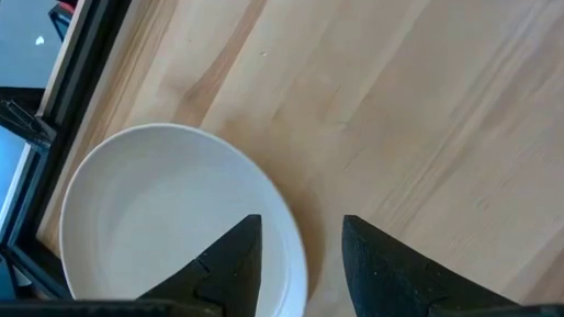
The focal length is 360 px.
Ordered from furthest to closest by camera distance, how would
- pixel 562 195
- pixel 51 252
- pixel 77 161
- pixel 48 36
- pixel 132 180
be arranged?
1. pixel 48 36
2. pixel 51 252
3. pixel 77 161
4. pixel 132 180
5. pixel 562 195

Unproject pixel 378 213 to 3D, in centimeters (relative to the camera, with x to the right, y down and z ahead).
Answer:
(6.2, 3.6, 23.1)

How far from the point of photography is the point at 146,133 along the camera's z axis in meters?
0.238

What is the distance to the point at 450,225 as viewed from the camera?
0.219 m

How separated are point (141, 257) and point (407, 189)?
0.216m

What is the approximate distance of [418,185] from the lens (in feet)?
0.728

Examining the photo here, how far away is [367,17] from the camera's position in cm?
22.0

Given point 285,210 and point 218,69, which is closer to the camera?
point 285,210

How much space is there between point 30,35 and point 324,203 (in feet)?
5.287

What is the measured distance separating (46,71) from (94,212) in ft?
4.612

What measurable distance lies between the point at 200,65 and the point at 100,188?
0.395 ft

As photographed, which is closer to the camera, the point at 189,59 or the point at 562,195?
the point at 562,195

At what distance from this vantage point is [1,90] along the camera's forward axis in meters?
0.290

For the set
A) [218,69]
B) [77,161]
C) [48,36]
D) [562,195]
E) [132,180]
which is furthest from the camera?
[48,36]

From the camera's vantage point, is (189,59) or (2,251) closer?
(189,59)

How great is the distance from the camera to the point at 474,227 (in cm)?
21.5

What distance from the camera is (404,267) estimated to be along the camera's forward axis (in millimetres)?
71

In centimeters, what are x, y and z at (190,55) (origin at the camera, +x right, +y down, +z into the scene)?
(-6.6, -7.4, 25.6)

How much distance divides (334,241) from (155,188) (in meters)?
0.144

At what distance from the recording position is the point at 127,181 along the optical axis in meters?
0.271

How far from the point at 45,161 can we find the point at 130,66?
0.345 ft

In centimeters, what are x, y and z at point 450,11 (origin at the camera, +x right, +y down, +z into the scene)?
(9.6, -8.4, 20.7)

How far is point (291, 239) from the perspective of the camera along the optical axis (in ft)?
0.759
